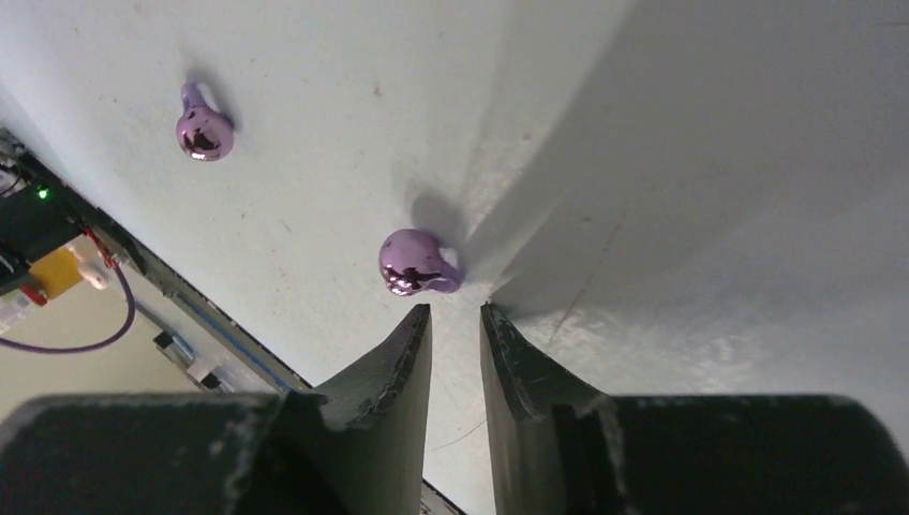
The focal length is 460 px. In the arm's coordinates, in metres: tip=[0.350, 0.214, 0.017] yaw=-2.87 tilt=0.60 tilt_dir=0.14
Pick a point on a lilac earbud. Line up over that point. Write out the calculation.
Lilac earbud: pixel (415, 268)
Where the gripper would land: (466, 300)
Gap right in the picture ≈ -0.010 m
Gap up in the picture ≈ 0.020 m
Picture right, in the arm's axes = (cos(yaw), sin(yaw)) = (cos(-2.87), sin(-2.87)) = (-0.963, -0.268)
Picture up, in the arm's axes = (-sin(yaw), cos(yaw)) = (0.268, -0.963)
Move = gap right × picture right + gap up × picture up = -0.010 × (-0.963, -0.268) + 0.020 × (0.268, -0.963) = (0.015, -0.017) m
New position = tip + move = (0.350, 0.214) + (0.015, -0.017) = (0.365, 0.197) m
Length of the move = √(0.015² + (-0.017)²) = 0.023 m
Lined up before the move (within 0.02 m)? 0.023 ≥ 0.02, so no
